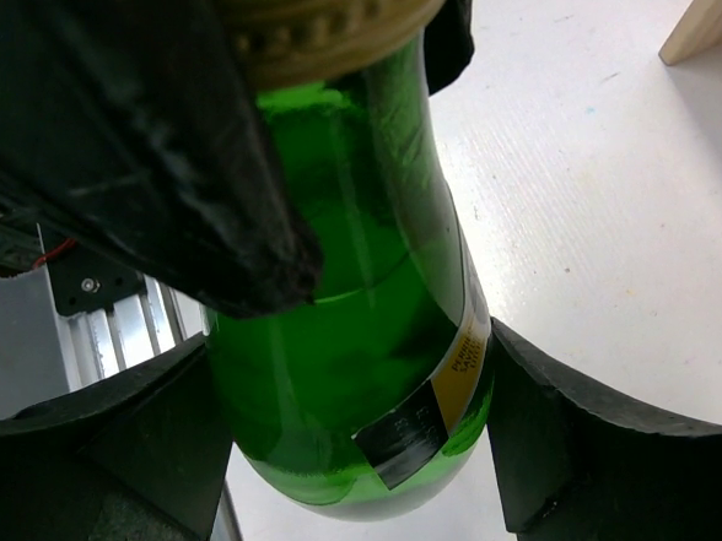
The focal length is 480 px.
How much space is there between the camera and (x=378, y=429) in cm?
9.5

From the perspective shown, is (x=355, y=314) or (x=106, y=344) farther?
(x=106, y=344)

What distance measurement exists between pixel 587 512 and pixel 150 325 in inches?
14.42

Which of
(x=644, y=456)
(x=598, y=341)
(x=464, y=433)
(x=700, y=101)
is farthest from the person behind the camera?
(x=700, y=101)

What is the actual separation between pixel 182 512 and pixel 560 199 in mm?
328

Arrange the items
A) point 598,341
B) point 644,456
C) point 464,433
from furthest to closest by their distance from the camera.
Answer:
point 598,341
point 464,433
point 644,456

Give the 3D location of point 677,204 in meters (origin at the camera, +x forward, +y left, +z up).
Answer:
(0.338, -0.229, 0.048)

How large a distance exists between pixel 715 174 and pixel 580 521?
366mm

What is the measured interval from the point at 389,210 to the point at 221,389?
0.059 meters

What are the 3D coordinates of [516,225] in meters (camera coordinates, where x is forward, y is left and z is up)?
(0.353, -0.115, 0.034)

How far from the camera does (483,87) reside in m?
0.382

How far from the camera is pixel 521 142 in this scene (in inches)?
14.44

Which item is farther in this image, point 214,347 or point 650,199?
point 650,199

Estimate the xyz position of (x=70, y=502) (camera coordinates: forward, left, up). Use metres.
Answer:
(0.067, 0.039, -0.032)

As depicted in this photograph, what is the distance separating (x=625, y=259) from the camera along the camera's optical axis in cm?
33.5

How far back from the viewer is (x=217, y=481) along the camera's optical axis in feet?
0.400

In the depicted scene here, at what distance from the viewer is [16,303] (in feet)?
1.312

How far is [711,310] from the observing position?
31.8 centimetres

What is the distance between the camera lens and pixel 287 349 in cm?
8.6

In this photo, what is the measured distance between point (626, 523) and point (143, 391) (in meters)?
0.079

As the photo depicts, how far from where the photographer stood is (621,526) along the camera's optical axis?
6.2 cm

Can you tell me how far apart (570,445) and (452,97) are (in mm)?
355
